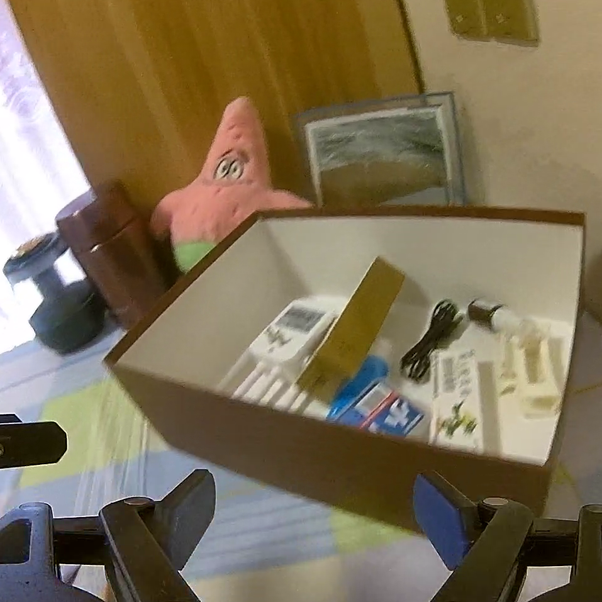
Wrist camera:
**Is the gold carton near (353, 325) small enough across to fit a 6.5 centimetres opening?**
Yes.

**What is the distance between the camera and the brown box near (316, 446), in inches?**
Approximately 10.8 inches.

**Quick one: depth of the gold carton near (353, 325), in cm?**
Approximately 39.5 centimetres.

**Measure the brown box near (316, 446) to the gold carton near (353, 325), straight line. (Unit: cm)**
Approximately 14.9 centimetres.

